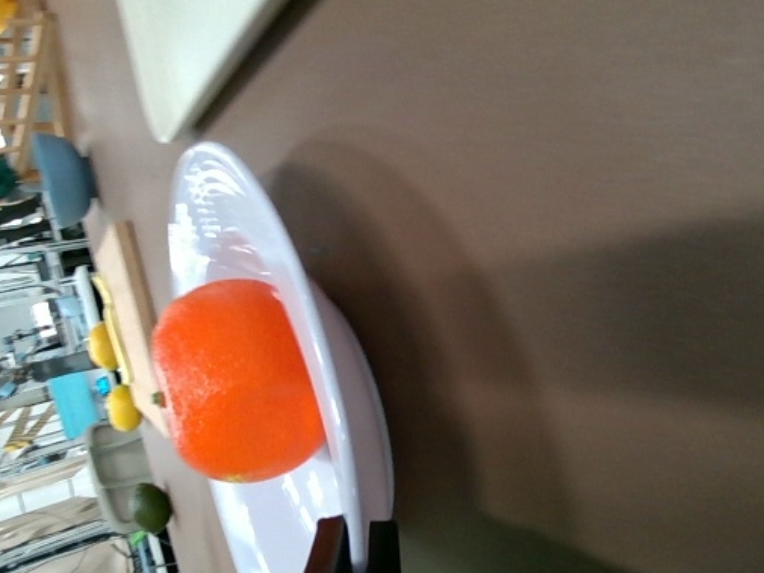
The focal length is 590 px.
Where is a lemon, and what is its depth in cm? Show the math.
Location: (121, 413)
Edge pixels: (113, 390), (130, 429)
Apparent size = √((130 − 113)² + (429 − 390)²) = 43 px
True size ≈ 7.5 cm
Depth = focal length × true size ÷ apparent size = 590 × 7.5 ÷ 43 = 102.9 cm
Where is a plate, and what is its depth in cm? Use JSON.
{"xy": [226, 232], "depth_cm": 22.7}
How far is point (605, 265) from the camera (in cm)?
10.9
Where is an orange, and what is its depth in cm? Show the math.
Location: (230, 368)
Edge pixels: (200, 288), (264, 478)
Apparent size = √((264 − 200)² + (478 − 288)²) = 200 px
True size ≈ 6.7 cm
Depth = focal length × true size ÷ apparent size = 590 × 6.7 ÷ 200 = 19.8 cm
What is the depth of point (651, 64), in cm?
9.3
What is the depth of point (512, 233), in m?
0.129
